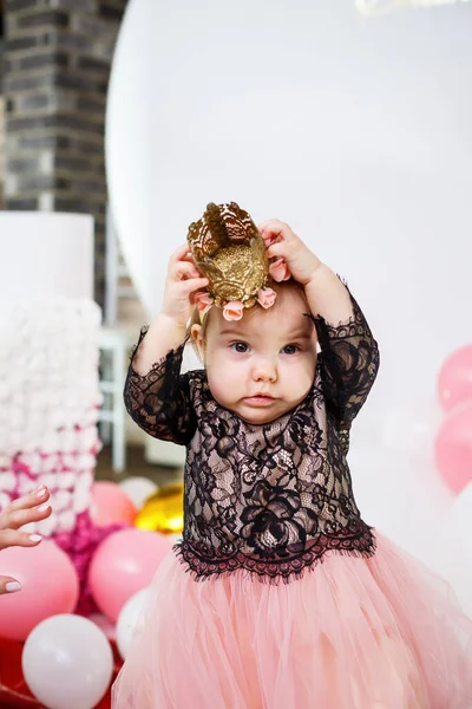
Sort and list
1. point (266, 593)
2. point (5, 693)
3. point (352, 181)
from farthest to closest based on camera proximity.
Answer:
point (352, 181), point (5, 693), point (266, 593)

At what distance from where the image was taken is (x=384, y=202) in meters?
3.23

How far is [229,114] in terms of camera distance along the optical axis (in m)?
3.62

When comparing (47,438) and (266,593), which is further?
(47,438)

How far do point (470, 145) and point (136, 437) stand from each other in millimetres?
3330

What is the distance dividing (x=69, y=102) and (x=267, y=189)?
2.05m

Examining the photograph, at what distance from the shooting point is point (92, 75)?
17.0ft

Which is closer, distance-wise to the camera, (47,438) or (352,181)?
(47,438)

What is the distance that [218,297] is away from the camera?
145cm

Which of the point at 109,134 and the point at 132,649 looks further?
the point at 109,134

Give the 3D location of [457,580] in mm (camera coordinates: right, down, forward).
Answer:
(486, 496, 1988)

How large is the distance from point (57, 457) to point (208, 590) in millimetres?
1303

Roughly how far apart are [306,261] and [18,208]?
4.05 meters

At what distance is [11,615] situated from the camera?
2.22m

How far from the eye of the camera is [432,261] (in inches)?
124

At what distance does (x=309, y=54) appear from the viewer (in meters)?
3.39

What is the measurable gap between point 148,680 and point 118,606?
1.09 meters

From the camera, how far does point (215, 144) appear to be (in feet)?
12.1

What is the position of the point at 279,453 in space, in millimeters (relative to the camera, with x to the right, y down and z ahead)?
(71, 162, 1491)

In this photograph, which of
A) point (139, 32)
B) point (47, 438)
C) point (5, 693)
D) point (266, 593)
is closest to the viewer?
point (266, 593)

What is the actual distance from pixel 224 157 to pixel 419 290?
1009 millimetres

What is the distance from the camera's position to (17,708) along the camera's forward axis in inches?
83.1

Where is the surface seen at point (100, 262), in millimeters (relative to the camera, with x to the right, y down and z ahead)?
(-820, -555, 5500)
